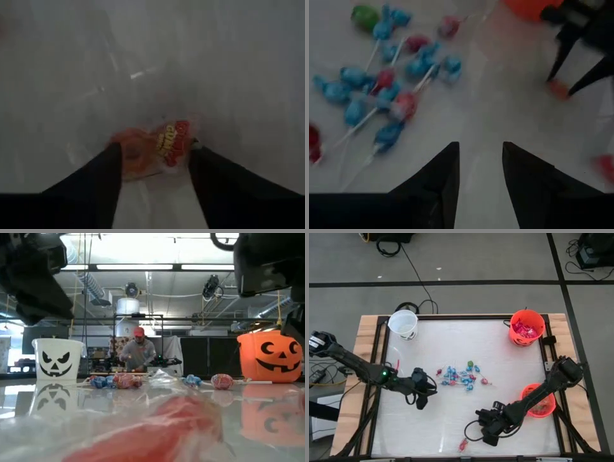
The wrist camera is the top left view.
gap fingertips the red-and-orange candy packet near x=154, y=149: 0.013 metres
